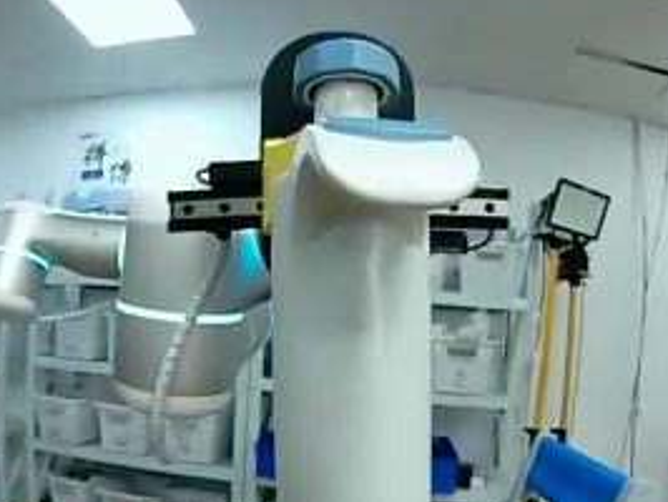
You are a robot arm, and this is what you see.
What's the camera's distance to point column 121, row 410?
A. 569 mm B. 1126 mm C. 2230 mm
C.
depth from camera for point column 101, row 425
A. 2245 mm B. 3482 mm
A.
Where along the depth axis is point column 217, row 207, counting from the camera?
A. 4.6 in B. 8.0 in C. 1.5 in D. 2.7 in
B.
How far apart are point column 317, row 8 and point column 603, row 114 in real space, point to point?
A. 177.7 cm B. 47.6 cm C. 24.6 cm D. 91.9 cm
A.
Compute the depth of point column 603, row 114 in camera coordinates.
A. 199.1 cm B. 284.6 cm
B.
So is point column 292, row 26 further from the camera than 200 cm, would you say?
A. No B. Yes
B.
